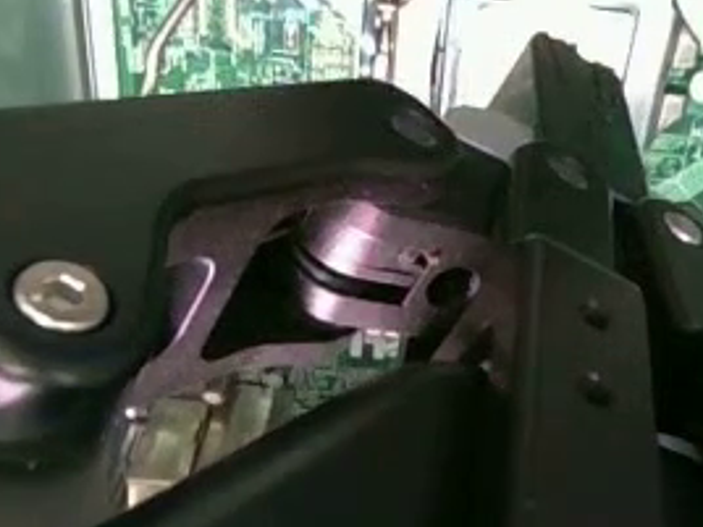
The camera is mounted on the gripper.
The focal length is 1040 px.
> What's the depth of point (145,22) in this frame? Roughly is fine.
Point (145,22) has a depth from the camera of 21 cm.
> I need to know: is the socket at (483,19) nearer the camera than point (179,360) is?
no
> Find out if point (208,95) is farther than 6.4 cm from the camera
yes
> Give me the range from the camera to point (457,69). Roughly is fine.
Relative to the camera, point (457,69) sits at a depth of 21 cm.
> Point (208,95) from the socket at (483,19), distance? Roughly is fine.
The distance from point (208,95) to the socket at (483,19) is 11 cm.
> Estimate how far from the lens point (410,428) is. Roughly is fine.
The depth of point (410,428) is 8 cm.
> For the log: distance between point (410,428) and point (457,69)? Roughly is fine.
Point (410,428) and point (457,69) are 14 cm apart.
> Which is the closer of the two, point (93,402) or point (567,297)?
Out of point (93,402) and point (567,297), closest to the camera is point (93,402).
